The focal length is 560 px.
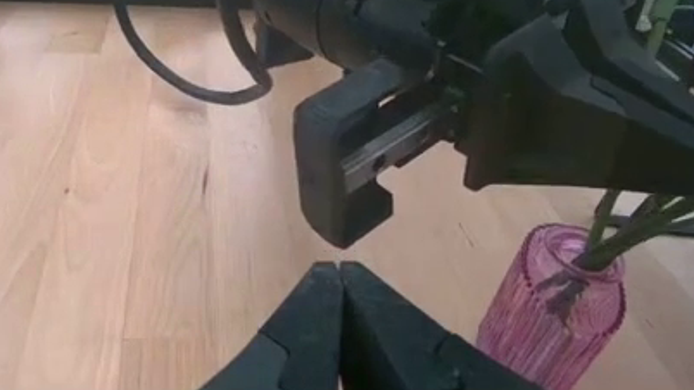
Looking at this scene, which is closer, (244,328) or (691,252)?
(244,328)

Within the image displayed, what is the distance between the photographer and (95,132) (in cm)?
38.7

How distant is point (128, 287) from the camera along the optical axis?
0.956 feet

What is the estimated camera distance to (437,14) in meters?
0.200

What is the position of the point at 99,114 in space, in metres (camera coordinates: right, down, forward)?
(-0.187, -0.061, 0.404)

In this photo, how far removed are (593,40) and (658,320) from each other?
21.4 cm

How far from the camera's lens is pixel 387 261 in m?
0.341

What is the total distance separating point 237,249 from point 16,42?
0.312m

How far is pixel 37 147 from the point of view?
36.4cm

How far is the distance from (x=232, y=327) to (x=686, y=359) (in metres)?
0.246

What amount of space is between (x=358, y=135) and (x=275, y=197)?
202 mm

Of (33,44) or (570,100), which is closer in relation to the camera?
(570,100)

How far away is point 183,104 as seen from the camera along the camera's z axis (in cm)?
43.2

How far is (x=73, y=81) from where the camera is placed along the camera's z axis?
1.411 ft

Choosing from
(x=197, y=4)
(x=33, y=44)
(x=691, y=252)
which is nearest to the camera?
(x=691, y=252)

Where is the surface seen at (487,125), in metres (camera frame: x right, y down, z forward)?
(0.047, -0.024, 0.195)

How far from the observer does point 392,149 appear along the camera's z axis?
0.183m

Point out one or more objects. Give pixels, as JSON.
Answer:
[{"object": "pink ribbed glass vase", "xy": [553, 306]}]
